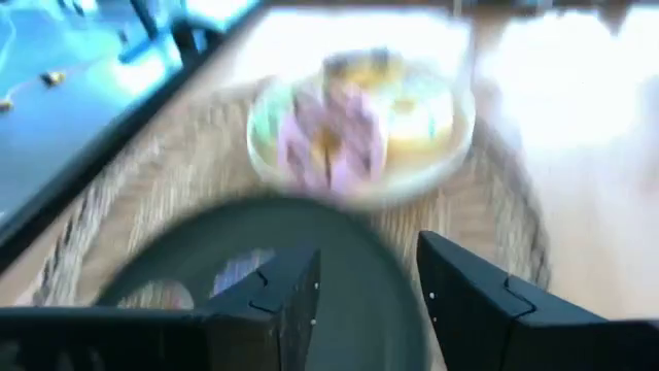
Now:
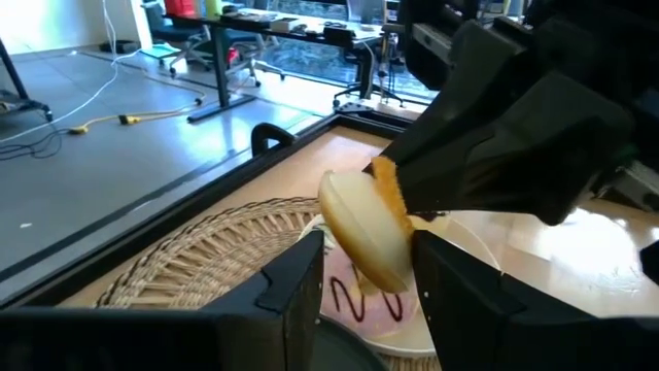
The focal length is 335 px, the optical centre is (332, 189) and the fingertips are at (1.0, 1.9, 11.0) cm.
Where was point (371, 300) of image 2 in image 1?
[337, 158]
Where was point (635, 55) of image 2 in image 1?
out of view
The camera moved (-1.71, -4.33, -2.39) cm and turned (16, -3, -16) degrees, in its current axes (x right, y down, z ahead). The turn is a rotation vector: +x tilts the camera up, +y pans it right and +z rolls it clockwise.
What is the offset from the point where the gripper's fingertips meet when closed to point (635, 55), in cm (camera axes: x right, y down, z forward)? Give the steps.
Same point in image 1: out of view, so can't triangulate
Depth by eye ≈ 11.6 cm
Right of the camera = (x - centre x) · depth / focal length = (635 - 332) · 11.6 / 335 = 10.5 cm
Down from the camera = (y - centre y) · depth / focal length = (55 - 189) · 11.6 / 335 = -4.6 cm
From the fingertips = (right, down, depth) - fingertips = (10.5, -4.6, 11.6) - (1.0, 1.9, 11.0) = (9.5, -6.5, 0.6) cm
Between the fingers? no
